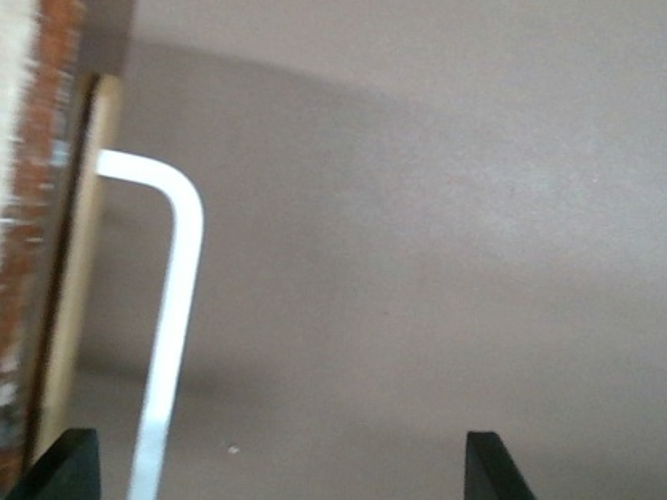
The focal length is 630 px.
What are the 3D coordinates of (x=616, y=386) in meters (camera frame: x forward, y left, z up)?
(0.354, -0.159, -0.077)

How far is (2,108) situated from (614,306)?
0.316 metres

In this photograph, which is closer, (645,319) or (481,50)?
(481,50)

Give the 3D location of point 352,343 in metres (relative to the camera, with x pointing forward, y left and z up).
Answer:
(0.331, -0.010, -0.049)

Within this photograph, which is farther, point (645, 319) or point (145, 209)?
point (645, 319)

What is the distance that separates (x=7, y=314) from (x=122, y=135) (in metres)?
0.194

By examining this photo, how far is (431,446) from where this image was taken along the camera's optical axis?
34.1 cm

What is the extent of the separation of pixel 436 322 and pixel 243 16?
189 mm

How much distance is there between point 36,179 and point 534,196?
0.272 metres

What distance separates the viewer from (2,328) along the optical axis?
133 millimetres

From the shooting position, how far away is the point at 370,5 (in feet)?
1.059

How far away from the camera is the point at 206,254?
317 millimetres

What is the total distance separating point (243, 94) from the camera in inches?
12.44

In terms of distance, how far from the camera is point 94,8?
0.142 m

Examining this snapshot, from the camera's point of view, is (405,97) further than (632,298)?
No

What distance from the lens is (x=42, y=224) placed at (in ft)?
0.446

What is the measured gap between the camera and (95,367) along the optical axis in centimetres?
31.3
